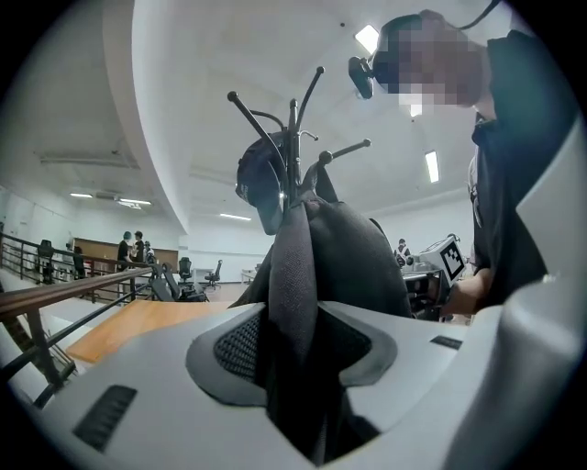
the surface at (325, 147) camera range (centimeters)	258.9
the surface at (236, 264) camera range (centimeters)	541.8
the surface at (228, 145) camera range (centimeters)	242.5
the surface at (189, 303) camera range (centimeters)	102.2
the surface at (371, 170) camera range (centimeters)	317.3
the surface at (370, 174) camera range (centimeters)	335.8
